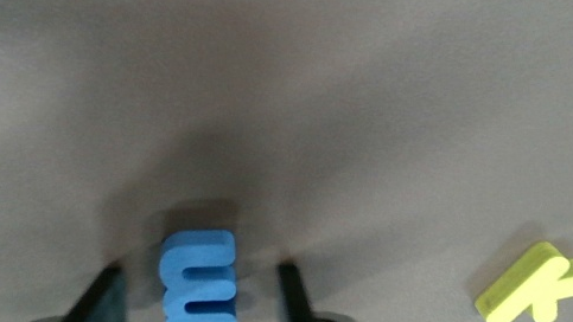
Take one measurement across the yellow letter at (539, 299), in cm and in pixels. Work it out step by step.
True size: about 2.2 cm
Edge pixels: (509, 267), (557, 317)
Size in the image = sqrt((557 - 509)^2 + (317 - 267)^2) = 69 px
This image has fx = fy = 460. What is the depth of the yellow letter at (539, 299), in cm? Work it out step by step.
Distance = focal length * true size / size in the image = 460 * 2.2 / 69 = 14.7 cm
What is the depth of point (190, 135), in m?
0.13
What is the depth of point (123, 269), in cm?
14.6
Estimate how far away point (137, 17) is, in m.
0.12
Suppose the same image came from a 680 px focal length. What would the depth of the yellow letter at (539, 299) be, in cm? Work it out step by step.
Distance = focal length * true size / size in the image = 680 * 2.2 / 69 = 21.7 cm
